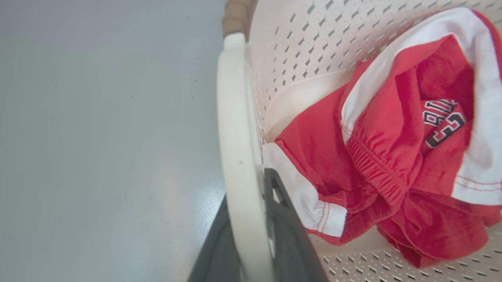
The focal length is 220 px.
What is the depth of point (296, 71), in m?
0.19
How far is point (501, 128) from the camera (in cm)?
14.6
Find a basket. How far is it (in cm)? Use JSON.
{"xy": [323, 28], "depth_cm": 15.4}
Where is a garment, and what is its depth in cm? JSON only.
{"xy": [399, 158], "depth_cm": 15.0}
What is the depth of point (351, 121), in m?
0.17
